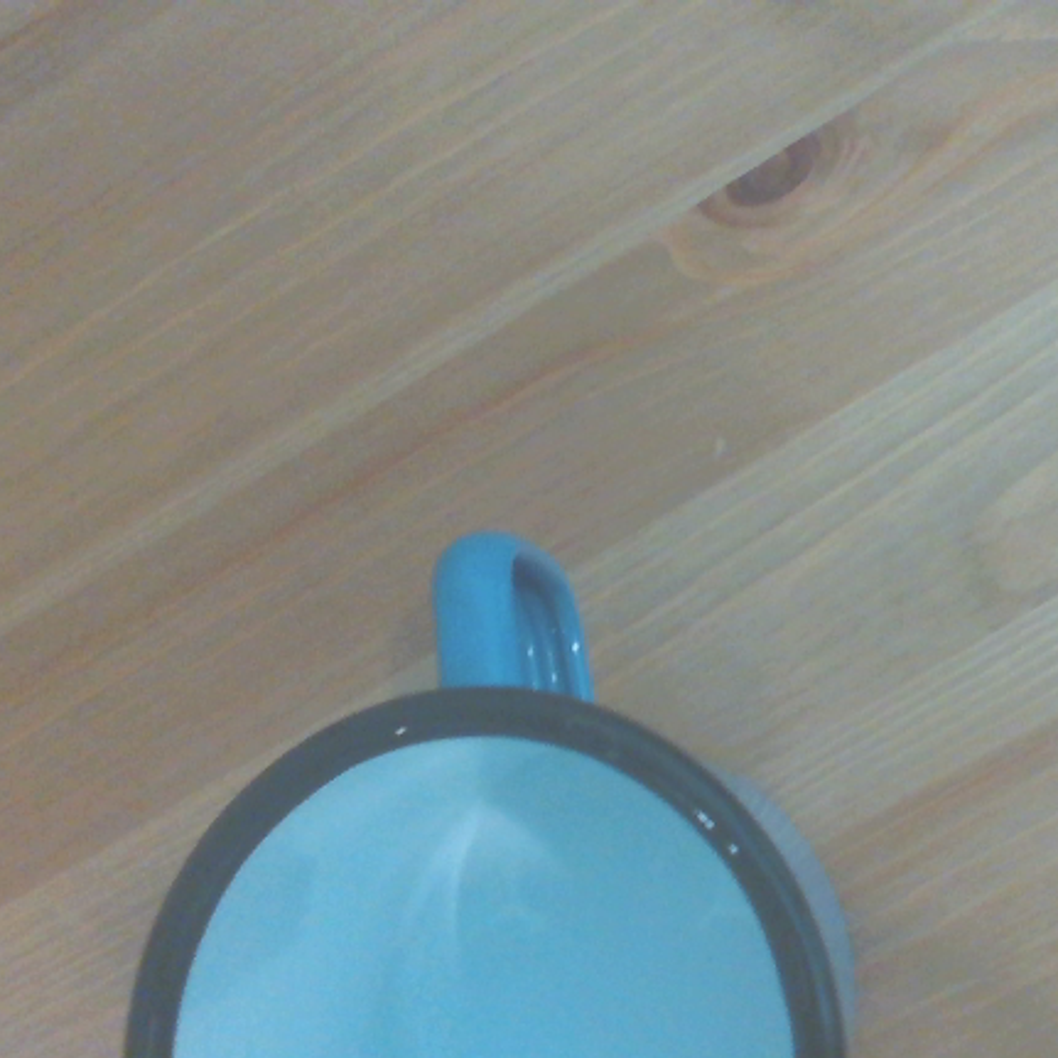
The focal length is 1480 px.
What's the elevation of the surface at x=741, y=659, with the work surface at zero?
~0.0 centimeters.
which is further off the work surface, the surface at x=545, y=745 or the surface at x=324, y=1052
The surface at x=545, y=745.
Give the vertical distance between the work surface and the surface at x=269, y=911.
~7.2 centimeters.
